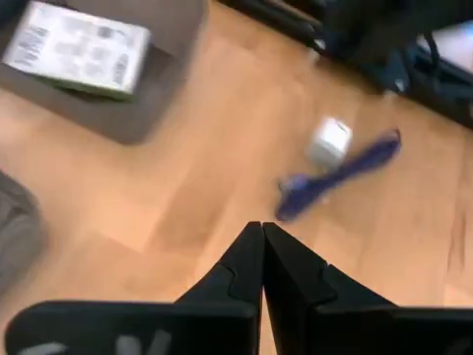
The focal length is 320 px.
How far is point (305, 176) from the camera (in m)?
0.329
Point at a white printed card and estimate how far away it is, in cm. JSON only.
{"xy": [78, 48], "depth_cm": 30.2}
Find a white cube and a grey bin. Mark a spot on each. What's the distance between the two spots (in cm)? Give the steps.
White cube: at (330, 141), depth ≈ 31.6 cm
Grey bin: at (116, 108), depth ≈ 30.3 cm
Difference in the image plane ≈ 21.0 cm
Depth difference = 31.6 - 30.3 = 1.3 cm
Straight-line distance = √(difference in the image plane² + depth difference²) = √(21.0² + 1.3²) = 21.0 cm
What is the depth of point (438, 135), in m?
0.388
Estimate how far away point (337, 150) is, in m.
0.316
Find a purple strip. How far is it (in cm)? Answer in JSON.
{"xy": [336, 177], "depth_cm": 32.4}
